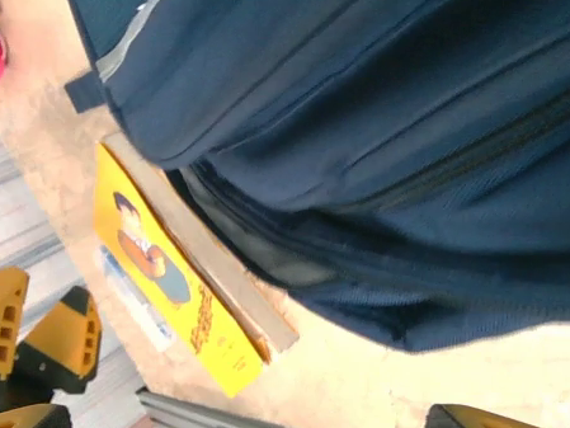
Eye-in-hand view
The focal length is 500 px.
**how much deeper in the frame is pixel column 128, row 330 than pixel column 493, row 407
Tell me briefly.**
About 34.6 centimetres.

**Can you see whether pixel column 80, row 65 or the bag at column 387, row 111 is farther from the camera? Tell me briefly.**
Farther: pixel column 80, row 65

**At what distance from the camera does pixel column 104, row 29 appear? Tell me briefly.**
The depth is 20.2 centimetres.

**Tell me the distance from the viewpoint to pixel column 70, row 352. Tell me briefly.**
Somewhere near 35.1 centimetres.

